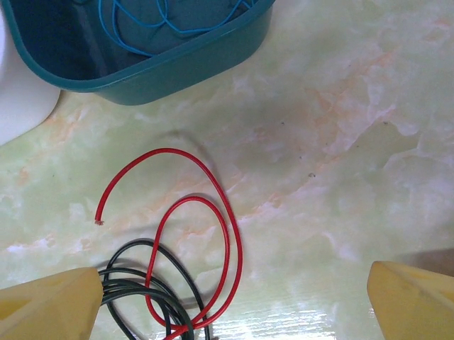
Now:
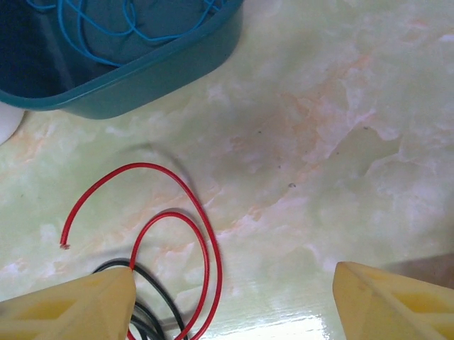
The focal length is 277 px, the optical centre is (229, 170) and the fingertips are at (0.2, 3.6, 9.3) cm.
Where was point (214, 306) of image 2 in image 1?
[234, 287]
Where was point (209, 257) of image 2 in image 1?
[230, 240]
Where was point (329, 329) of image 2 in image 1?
[342, 314]
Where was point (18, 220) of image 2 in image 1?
[49, 198]
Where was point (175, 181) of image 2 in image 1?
[199, 167]
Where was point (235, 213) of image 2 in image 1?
[256, 200]
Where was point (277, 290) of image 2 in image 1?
[294, 275]
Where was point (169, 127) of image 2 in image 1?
[195, 116]
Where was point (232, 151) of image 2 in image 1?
[255, 141]
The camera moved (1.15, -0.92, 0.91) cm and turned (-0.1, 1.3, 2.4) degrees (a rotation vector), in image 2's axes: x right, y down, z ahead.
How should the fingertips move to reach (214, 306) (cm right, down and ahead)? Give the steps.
In image 1: (234, 287)
Lens distortion: small
With the camera's turn undone = (234, 287) rotated by (0.1, -1.3, -2.4) degrees = (233, 286)
Parallax in y = 286 - 306 = -20 px
Pixels from centre = 286 - 170 = 116 px
Depth = (focal length * move down - pixels from centre * move ahead) / parallax = (277 * (-0.92) - 116 * 0.91) / (-20) = (-254.84 - 105.56) / (-20) = -360.4 / (-20) = 18.0 cm
Right of the camera = (x - centre x) * depth / focal length = (214 - 229) * 18.0 / 277 = -1.0 cm
Down from the camera = (y - centre y) * depth / focal length = (306 - 170) * 18.0 / 277 = 8.8 cm
From the fingertips = (right, down, depth) - fingertips = (-1.0, 8.8, 18.0) - (0.2, 3.6, 9.3) = (-1.2, 5.2, 8.7) cm
Between the fingers? no
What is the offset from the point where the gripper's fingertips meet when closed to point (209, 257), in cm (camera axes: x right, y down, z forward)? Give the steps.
In image 1: (230, 240)
Lens distortion: small
With the camera's turn undone = (230, 240) rotated by (0.1, -1.3, -2.4) degrees = (227, 240)
Parallax in x = 227 - 209 = 18 px
Pixels from centre = 227 - 229 = -2 px
Depth = (focal length * move right - pixels from centre * move ahead) / parallax = (277 * 1.15 - (-2) * 0.91) / 18 = (318.55 - (-1.82)) / 18 = 320.37 / 18 = 17.8 cm
Right of the camera = (x - centre x) * depth / focal length = (209 - 229) * 17.8 / 277 = -1.3 cm
Down from the camera = (y - centre y) * depth / focal length = (257 - 170) * 17.8 / 277 = 5.6 cm
From the fingertips = (right, down, depth) - fingertips = (-1.3, 5.6, 17.8) - (0.2, 3.6, 9.3) = (-1.5, 2.0, 8.5) cm
Between the fingers? no
